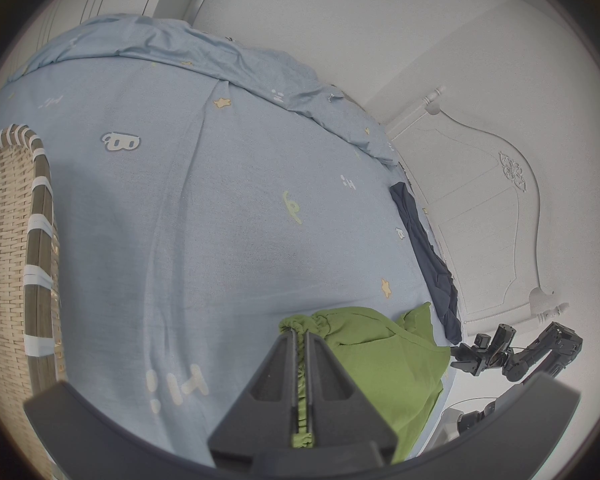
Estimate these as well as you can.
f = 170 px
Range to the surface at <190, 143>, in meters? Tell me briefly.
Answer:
The distance from the camera to the surface at <190, 143> is 0.18 meters.
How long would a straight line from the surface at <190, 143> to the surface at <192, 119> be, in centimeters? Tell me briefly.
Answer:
The estimated distance from the surface at <192, 119> to the surface at <190, 143> is 6 centimeters.
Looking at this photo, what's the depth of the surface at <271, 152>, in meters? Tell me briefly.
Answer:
The distance from the camera to the surface at <271, 152> is 0.26 meters.
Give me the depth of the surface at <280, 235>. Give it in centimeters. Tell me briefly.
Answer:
Measured from the camera, the surface at <280, 235> is 21 centimeters away.
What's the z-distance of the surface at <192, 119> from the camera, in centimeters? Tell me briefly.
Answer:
The surface at <192, 119> has a depth from the camera of 20 centimeters.
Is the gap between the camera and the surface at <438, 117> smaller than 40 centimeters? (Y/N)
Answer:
N.
